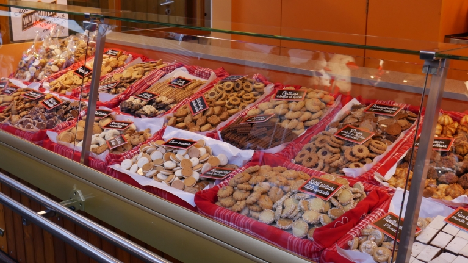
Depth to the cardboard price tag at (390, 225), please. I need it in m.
Estimated at 1.738 m.
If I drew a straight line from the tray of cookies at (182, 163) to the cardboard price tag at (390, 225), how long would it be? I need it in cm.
Estimated: 68.6 cm.
